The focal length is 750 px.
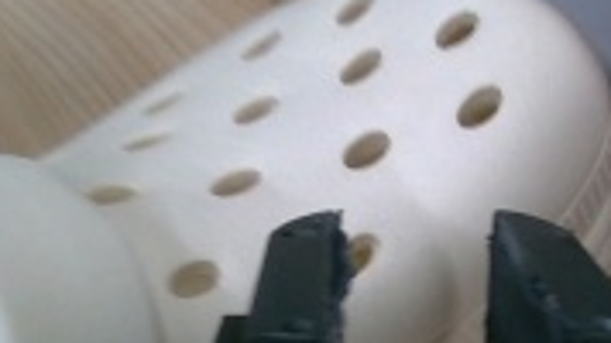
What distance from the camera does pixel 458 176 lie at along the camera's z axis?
0.421 ft

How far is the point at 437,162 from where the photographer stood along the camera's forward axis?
0.429ft

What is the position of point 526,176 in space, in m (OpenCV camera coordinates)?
(0.040, 0.001, 0.132)

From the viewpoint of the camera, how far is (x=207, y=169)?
5.84 inches

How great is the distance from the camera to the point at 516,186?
0.427 feet

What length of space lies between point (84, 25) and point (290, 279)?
229mm

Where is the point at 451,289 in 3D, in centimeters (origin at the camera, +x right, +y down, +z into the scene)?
(2.4, 2.0, 12.2)

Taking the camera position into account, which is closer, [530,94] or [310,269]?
[310,269]

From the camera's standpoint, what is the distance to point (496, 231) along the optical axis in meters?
0.097

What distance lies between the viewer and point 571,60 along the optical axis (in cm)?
14.9

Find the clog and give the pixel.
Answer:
(317,152)

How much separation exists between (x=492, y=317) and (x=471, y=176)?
0.119 feet

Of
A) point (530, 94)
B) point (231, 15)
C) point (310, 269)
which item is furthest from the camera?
point (231, 15)

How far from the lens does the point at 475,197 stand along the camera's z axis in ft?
0.415

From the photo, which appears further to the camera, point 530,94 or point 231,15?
point 231,15

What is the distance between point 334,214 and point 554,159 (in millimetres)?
55

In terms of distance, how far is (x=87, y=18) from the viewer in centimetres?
29.1
